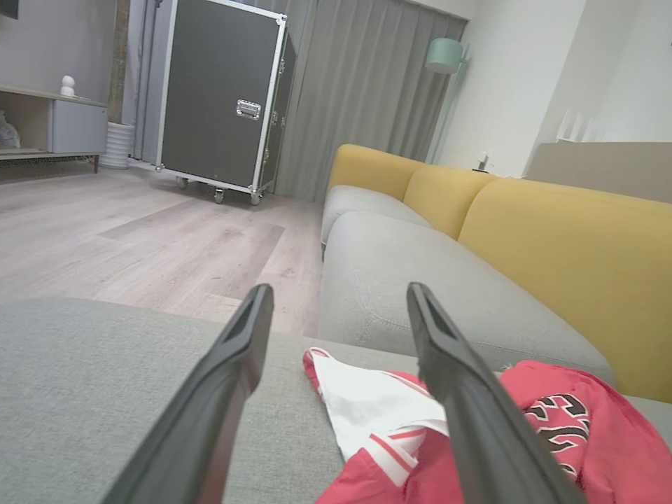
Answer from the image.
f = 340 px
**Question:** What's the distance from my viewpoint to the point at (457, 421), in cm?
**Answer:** 7.0 cm

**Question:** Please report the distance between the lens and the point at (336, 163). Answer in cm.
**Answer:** 284.8 cm

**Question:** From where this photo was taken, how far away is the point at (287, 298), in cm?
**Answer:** 135.0 cm

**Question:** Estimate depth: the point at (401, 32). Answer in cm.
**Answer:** 329.8 cm

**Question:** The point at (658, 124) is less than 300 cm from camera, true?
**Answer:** Yes

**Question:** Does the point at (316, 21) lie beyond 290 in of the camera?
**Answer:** No

